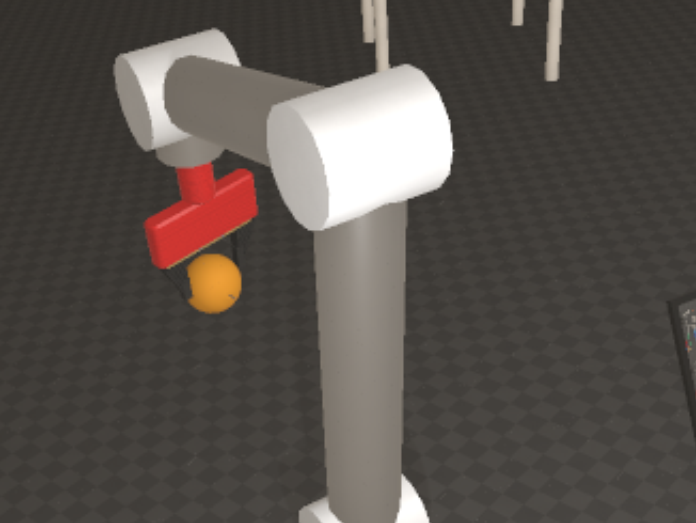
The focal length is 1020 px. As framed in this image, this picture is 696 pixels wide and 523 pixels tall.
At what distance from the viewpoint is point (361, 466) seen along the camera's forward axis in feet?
3.143

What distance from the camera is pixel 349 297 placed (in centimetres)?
84.3

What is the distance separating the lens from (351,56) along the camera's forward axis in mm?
2658

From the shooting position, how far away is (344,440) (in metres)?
0.944
